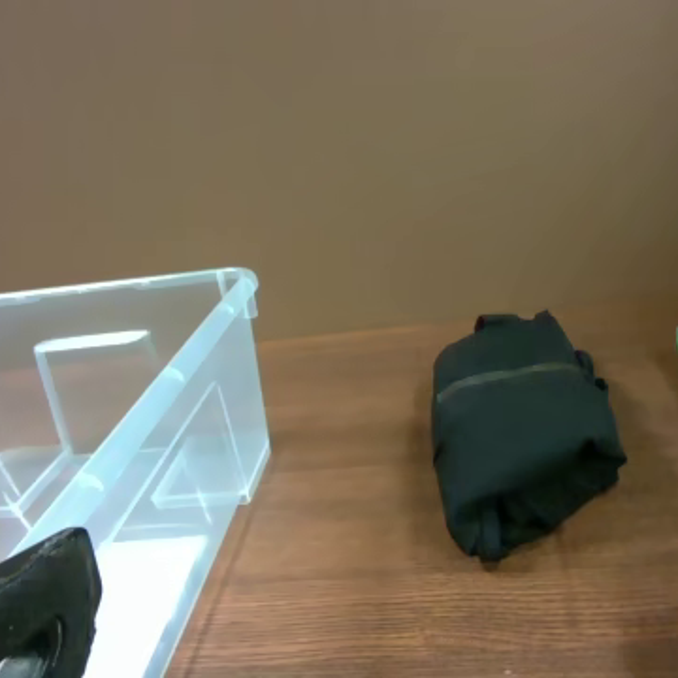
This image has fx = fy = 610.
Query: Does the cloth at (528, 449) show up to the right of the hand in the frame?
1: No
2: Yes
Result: 2
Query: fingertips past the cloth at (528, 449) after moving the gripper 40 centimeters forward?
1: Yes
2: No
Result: 1
